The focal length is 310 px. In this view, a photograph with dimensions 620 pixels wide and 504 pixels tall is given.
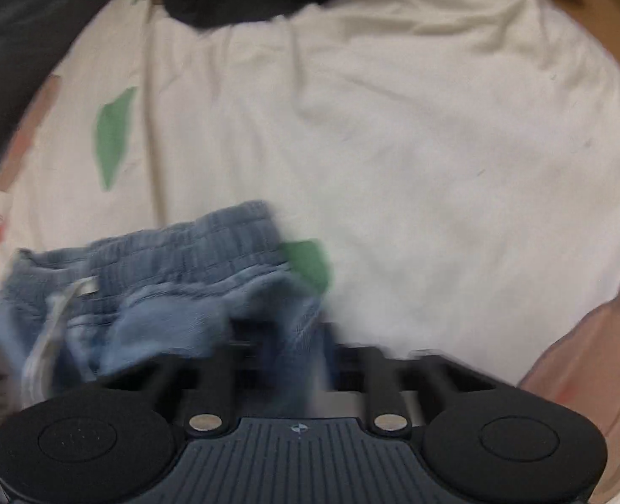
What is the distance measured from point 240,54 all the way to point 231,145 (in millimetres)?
72

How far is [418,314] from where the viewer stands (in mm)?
165

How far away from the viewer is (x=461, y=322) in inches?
6.30

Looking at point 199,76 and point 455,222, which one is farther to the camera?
point 199,76

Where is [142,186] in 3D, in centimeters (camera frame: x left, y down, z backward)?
(11.8, -4.7, -19.8)

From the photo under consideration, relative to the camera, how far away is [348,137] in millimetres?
179

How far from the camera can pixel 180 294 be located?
13.0cm

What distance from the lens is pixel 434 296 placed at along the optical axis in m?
0.165

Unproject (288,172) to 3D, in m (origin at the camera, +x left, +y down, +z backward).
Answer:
(0.013, -0.048, -0.185)

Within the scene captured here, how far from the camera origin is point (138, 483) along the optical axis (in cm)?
3.5

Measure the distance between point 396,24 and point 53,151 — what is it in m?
0.332

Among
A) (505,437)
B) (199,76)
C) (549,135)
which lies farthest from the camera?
(199,76)

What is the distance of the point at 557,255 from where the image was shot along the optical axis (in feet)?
0.489

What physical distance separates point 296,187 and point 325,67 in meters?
0.084

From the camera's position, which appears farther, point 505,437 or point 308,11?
point 308,11

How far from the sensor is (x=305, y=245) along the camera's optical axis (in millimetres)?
180

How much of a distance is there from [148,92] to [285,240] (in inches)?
6.42
